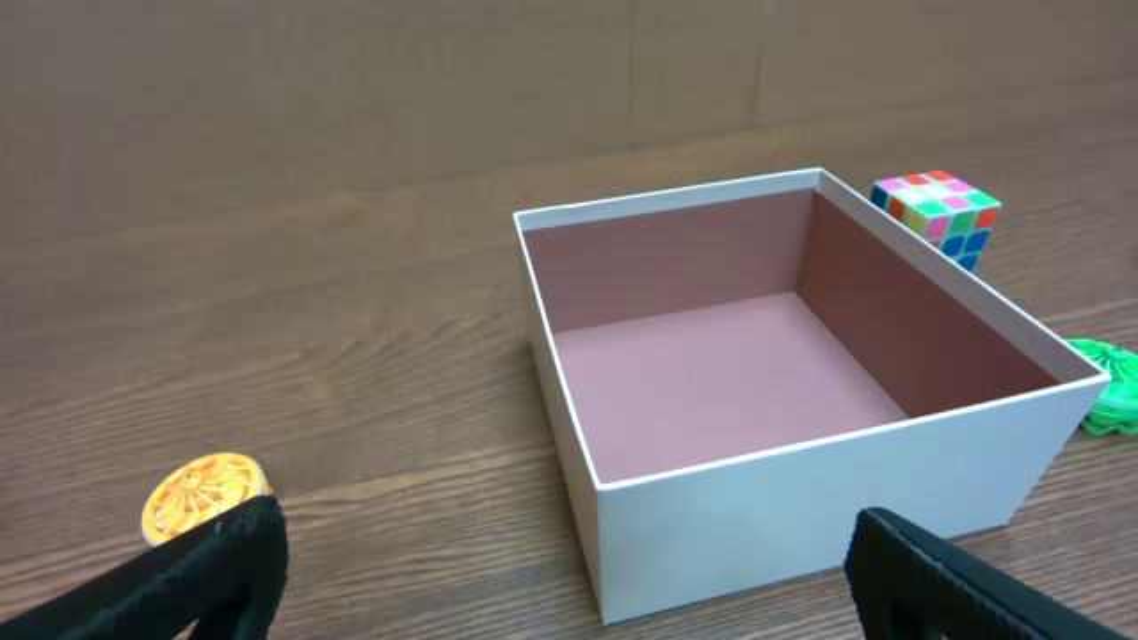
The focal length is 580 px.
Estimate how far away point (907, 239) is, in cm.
29.0
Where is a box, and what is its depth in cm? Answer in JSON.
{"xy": [795, 376], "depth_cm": 33.5}
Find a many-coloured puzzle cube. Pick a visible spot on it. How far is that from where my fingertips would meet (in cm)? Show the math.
Where the fingertips would meet: pixel (564, 527), depth ≈ 9.5 cm
Many-coloured puzzle cube: pixel (937, 205), depth ≈ 37.4 cm
Forward = object depth - fingertip depth = 37.4 - 9.5 = 27.9 cm
Right of the fingertips ≈ 24.1 cm
Down from the fingertips ≈ -11.0 cm
Straight-line distance = sqrt(forward^2 + right^2 + down^2) = sqrt(27.9^2 + 24.1^2 + (-11.0)^2) = 38.5 cm
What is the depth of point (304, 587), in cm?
24.9
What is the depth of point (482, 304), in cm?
40.8
